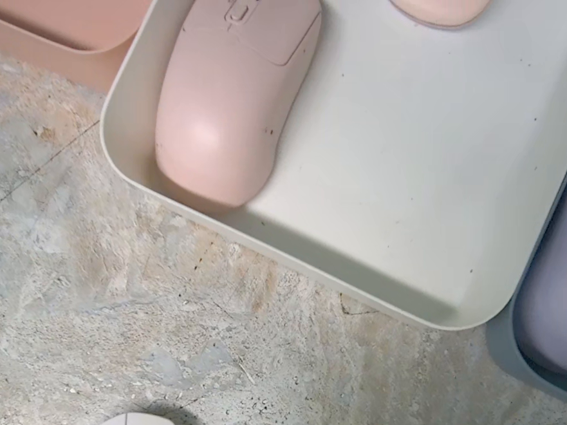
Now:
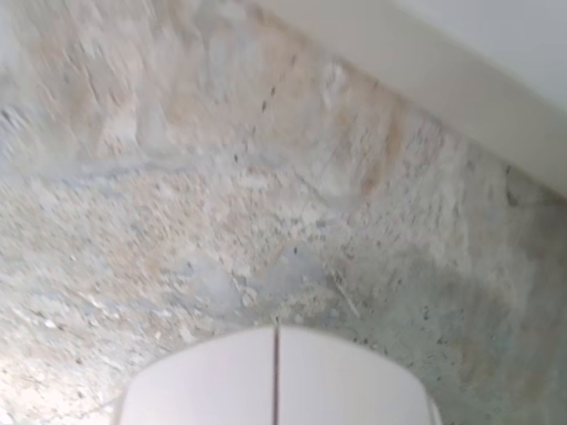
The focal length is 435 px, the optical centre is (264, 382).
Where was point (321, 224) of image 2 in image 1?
[229, 329]
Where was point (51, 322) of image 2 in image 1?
[73, 390]
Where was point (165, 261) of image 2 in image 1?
[138, 353]
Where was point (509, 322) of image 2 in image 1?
[351, 386]
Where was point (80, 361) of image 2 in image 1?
[87, 412]
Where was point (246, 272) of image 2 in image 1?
[185, 358]
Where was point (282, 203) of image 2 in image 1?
[206, 318]
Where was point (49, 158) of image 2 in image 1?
[79, 300]
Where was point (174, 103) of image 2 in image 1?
[146, 270]
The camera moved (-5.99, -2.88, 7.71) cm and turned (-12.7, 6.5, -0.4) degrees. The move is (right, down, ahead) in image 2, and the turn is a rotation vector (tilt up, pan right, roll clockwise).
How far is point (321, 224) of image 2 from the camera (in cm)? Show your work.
Same point in image 1: (229, 329)
Lens distortion: small, but non-square pixels can throw off triangulation
Estimated depth: about 13.2 cm
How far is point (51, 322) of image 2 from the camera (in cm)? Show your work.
Same point in image 1: (73, 390)
Lens distortion: small
Without the rotation = (73, 390) rotated by (12.7, -6.5, 0.4) degrees = (6, 288)
Parallax in x = 6 - 51 = -45 px
Pixels from centre = 6 - 264 = -258 px
Depth = (focal length * move right - pixels from centre * move ahead) / parallax = (435 * (-5.99) - (-258) * 7.71) / (-45) = (-2605.65 - (-1989.18)) / (-45) = -616.47 / (-45) = 13.7 cm
